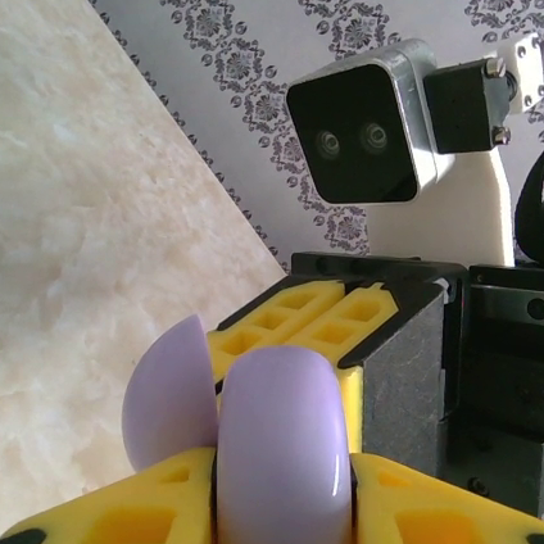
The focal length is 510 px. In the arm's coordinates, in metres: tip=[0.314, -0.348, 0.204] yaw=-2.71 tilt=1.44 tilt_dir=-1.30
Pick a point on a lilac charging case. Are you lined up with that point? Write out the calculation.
Lilac charging case: pixel (280, 407)
Spot straight below the gripper: left of the picture
Offset right in the picture ≈ -0.022 m (as if seen from straight overhead; perspective puts the point's pixel right of the landing spot)
Offset up in the picture ≈ -0.004 m
Picture right, in the arm's axes = (cos(yaw), sin(yaw)) = (cos(-2.71), sin(-2.71)) = (-0.908, -0.418)
Picture up, in the arm's axes = (-sin(yaw), cos(yaw)) = (0.418, -0.908)
Move = offset right · picture right + offset up · picture up = -0.022 · (-0.908, -0.418) + (-0.004) · (0.418, -0.908) = (0.018, 0.013) m
Target = tip + move = (0.314, -0.348) + (0.018, 0.013) = (0.332, -0.335) m
Distance to move = √(0.018² + 0.013²) = 0.022 m
Lined up (within 0.02 m)? 0.022 ≥ 0.02, so no
